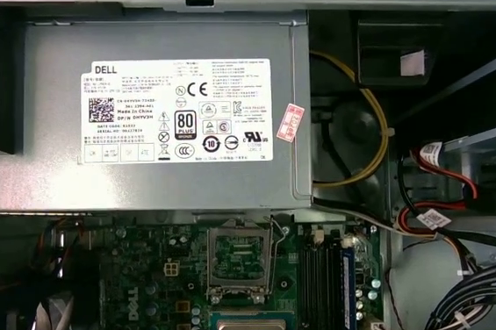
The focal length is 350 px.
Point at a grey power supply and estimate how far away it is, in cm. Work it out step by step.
Position in the image: (156, 111)
Edges: (144, 14), (147, 209)
Size in the image = √((147 - 144)² + (209 - 14)²) = 195 px
True size ≈ 8.0 cm
Distance from the camera = focal length × true size / size in the image = 350 × 8.0 / 195 = 14.4 cm
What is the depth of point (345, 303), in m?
0.264
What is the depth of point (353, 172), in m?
0.297
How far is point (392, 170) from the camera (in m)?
0.292
